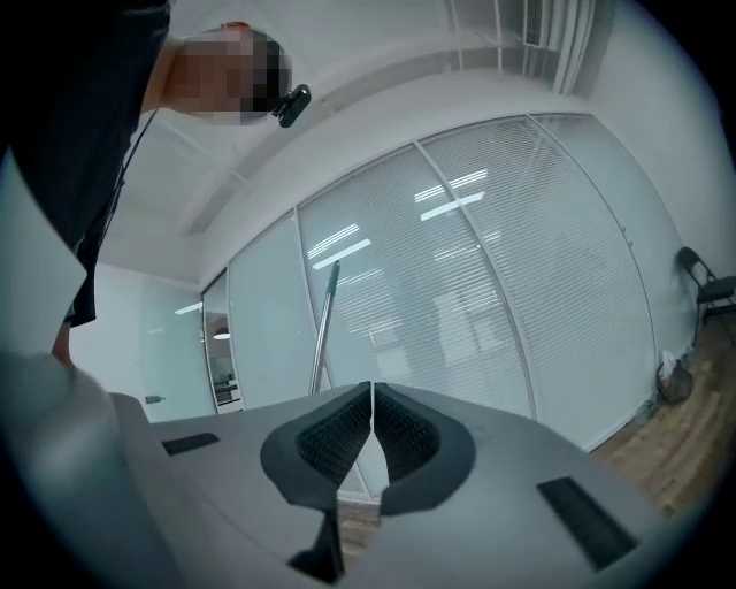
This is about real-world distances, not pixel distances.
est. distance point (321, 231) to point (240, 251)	1.026 m
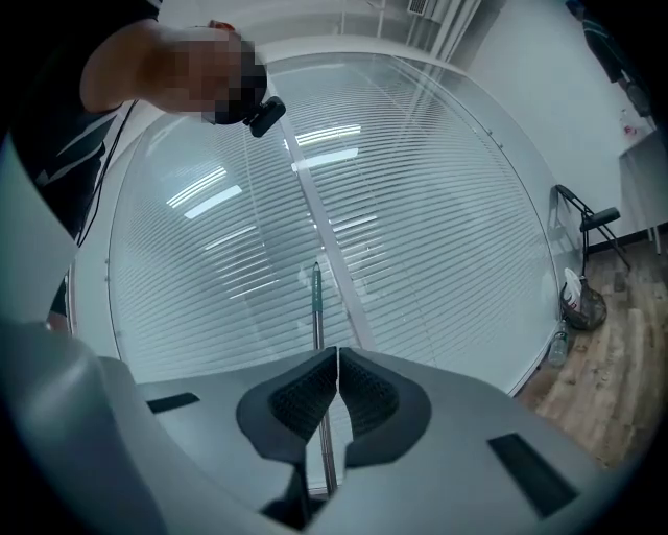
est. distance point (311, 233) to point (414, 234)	0.261 m
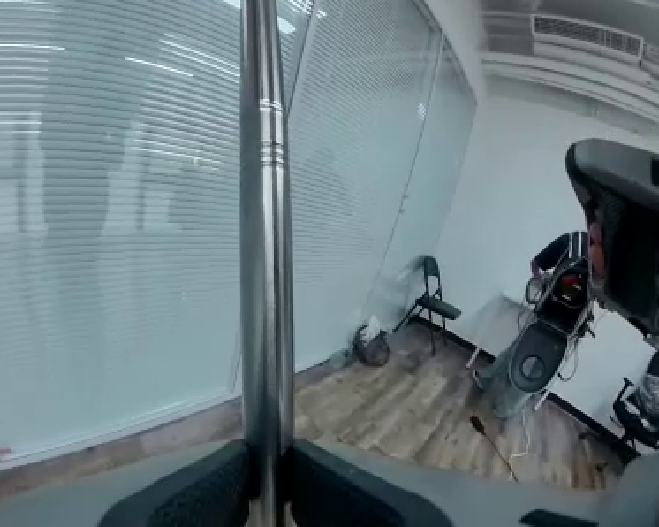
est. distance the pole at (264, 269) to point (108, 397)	0.983 m
